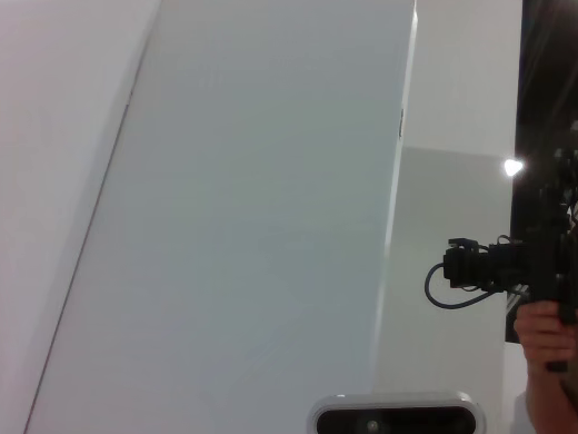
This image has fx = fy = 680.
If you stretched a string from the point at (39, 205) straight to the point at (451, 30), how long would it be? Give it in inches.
It comes to 79 inches.

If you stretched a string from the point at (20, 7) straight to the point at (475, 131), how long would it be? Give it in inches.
It comes to 75 inches.

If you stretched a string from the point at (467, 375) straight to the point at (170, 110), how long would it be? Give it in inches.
It comes to 62 inches.

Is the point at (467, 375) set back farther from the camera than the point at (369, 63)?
yes

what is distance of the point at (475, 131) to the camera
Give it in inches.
The camera is 94 inches from the point at (475, 131).

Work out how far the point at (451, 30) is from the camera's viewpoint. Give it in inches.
I'd estimate 98 inches.

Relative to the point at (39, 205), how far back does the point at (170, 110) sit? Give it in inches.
Close to 8 inches.

